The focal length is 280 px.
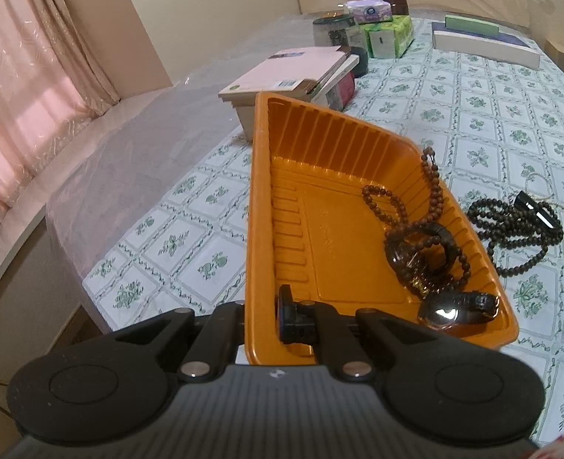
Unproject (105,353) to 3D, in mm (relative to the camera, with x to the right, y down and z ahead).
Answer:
(-45, 32, 55)

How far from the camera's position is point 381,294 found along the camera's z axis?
0.717ft

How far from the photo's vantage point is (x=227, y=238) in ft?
1.14

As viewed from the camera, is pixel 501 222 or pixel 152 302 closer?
pixel 501 222

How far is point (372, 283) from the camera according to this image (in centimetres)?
22.3

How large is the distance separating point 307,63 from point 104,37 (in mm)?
1372

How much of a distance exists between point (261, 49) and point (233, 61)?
5.14 inches

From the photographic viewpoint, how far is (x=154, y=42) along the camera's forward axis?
2.945ft

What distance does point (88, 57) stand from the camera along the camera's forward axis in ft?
3.67

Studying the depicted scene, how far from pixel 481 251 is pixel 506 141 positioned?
0.28 meters

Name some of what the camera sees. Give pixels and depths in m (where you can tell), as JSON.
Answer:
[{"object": "brown bead strand", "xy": [398, 210]}, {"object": "orange tray", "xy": [262, 196], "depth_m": 0.162}, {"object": "bench", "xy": [469, 110], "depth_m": 0.389}, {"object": "dark bangle", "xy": [421, 253]}, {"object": "dark bead necklace", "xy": [513, 233]}]

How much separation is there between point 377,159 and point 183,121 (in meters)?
0.56

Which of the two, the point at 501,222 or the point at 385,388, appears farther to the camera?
the point at 501,222

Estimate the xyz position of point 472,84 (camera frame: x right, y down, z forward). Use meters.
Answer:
(0.429, -0.321, 0.444)

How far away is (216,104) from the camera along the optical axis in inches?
26.57

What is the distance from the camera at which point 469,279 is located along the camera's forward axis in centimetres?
20.0

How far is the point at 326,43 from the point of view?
540mm

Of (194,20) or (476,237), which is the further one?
(194,20)
